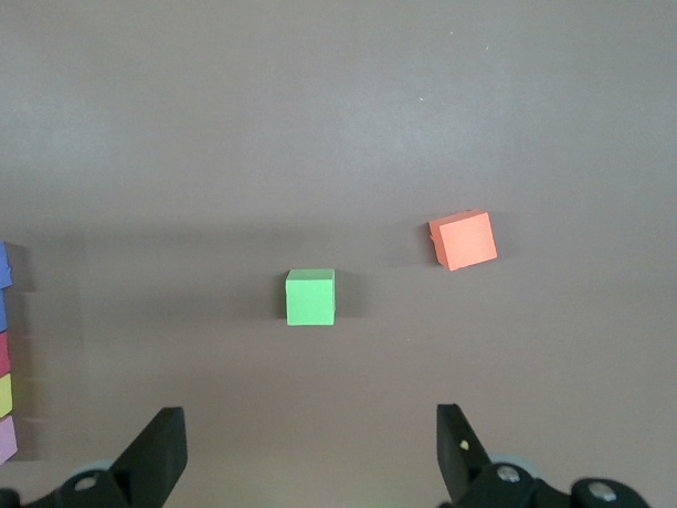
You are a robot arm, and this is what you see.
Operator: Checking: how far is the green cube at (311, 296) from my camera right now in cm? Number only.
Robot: 53.6
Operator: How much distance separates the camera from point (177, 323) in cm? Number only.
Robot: 60.1
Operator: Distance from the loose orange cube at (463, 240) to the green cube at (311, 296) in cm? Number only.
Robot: 19.9
